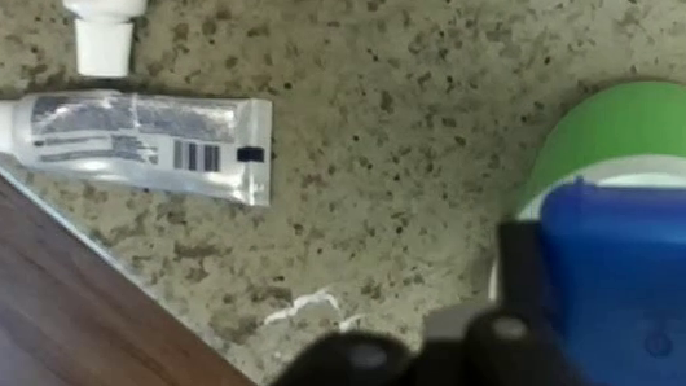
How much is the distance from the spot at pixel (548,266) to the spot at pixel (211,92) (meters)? Around 0.192 meters, point to point.
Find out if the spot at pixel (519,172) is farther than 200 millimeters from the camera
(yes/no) yes
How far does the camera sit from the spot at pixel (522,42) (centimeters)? 28.8 centimeters, roughly.
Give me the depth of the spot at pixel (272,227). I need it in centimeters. That's 33.7 centimeters.
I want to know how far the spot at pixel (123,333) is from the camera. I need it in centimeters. 147.6 centimeters, roughly.
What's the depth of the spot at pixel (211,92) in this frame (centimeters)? Roughly 32.5 centimeters from the viewpoint.
